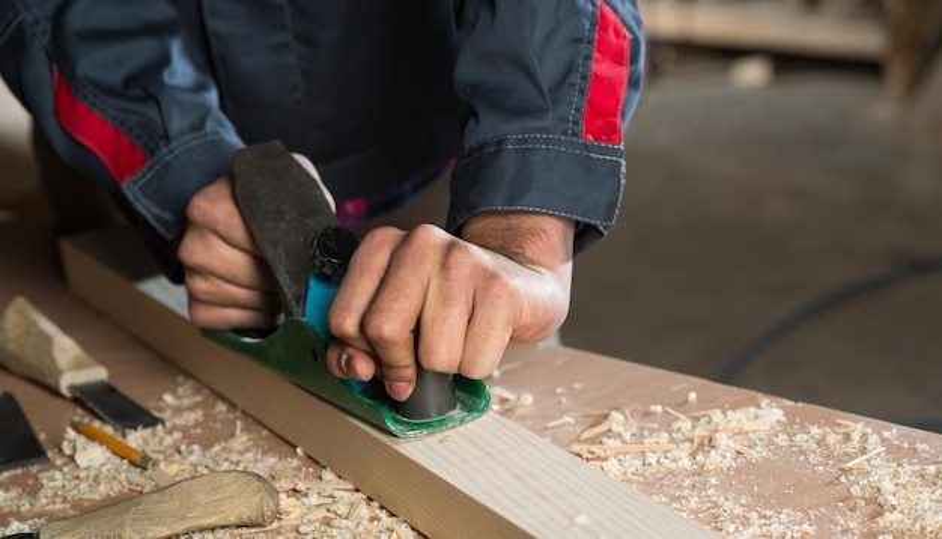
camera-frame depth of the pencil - 1.001 metres
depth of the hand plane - 0.976 metres
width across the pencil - 0.008 metres
